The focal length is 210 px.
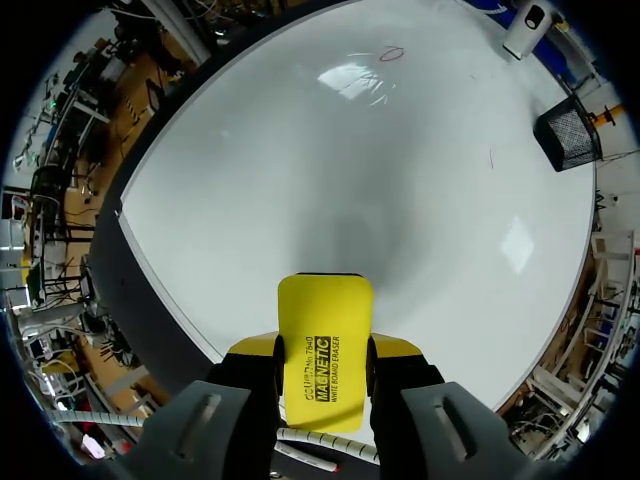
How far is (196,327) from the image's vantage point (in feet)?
0.568

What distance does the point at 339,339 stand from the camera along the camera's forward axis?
9.3cm

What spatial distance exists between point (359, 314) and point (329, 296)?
0.017 metres

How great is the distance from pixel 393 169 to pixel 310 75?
0.133m

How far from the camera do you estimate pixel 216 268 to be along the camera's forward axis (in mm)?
171

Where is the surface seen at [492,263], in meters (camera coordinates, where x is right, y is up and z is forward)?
(0.160, -0.018, 0.154)

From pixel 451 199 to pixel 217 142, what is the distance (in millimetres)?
226

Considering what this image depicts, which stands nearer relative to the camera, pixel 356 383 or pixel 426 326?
pixel 356 383

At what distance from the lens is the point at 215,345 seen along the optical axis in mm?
172

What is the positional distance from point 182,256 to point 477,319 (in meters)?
0.295

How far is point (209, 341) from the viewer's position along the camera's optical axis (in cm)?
17.2

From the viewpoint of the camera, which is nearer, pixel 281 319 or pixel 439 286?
pixel 281 319

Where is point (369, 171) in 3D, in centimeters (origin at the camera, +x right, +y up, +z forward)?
(3.6, 6.0, 16.3)

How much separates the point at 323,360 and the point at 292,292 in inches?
1.46

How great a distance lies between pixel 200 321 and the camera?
17.3 centimetres

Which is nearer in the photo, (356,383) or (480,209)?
(356,383)

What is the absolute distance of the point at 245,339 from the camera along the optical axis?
3.34 inches

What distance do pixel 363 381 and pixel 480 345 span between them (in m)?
0.159

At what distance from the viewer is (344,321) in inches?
3.69

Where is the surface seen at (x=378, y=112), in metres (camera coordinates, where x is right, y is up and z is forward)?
(0.049, 0.121, 0.162)

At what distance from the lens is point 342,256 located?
16.4cm
